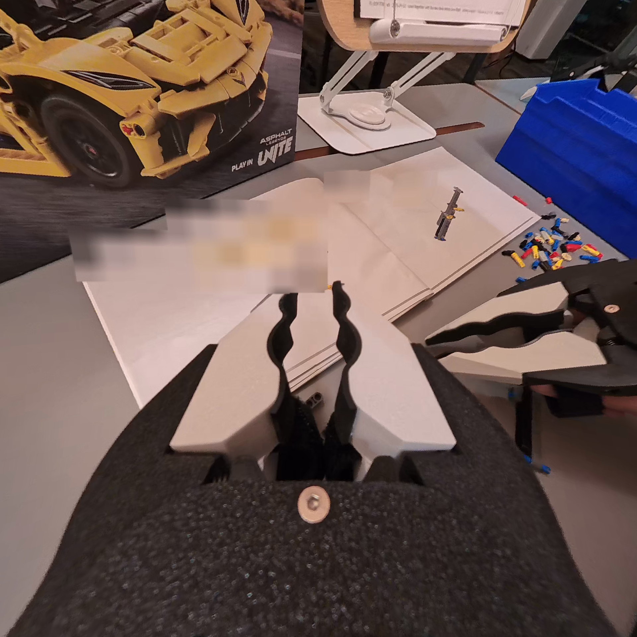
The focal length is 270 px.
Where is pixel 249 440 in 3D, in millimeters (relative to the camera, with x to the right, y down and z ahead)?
(-17, 30, 66)

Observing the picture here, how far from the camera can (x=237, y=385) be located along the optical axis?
7.9 centimetres

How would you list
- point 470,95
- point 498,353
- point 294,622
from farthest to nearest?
point 470,95, point 498,353, point 294,622

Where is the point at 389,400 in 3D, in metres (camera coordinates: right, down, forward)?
(0.020, 0.023, 0.075)

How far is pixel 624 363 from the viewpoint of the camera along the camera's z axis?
149 millimetres

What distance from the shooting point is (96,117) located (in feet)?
0.608

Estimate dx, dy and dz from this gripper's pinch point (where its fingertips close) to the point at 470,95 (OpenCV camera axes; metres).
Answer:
(0.349, -0.499, 0.462)

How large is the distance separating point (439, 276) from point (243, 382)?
0.878 feet

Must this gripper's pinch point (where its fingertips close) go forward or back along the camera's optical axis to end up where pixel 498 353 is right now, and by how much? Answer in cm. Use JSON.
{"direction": "forward", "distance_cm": 3.6}

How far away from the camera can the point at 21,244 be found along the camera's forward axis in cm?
19.9

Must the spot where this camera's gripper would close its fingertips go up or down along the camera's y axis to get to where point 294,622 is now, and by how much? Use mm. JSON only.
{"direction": "down", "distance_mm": 57}

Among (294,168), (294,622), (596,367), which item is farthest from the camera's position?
(294,168)

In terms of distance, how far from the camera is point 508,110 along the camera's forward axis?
0.606 metres

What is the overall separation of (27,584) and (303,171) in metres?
0.412

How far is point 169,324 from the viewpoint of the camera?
21.3 centimetres

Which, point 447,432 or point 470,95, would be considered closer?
point 447,432

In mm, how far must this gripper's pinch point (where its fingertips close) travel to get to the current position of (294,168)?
274

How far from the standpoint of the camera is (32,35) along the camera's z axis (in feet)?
0.478

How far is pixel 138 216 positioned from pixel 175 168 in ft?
0.185

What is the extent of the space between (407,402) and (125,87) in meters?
0.269

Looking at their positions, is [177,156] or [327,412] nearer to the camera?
[327,412]

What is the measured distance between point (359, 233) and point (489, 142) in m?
0.419

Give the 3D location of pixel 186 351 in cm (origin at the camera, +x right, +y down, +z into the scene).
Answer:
(-10.1, 2.5, 20.4)

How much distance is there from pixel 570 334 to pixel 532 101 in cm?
41.9

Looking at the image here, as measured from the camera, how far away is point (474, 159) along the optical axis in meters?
0.455

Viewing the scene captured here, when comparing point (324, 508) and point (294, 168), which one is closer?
point (324, 508)

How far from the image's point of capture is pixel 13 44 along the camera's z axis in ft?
0.469
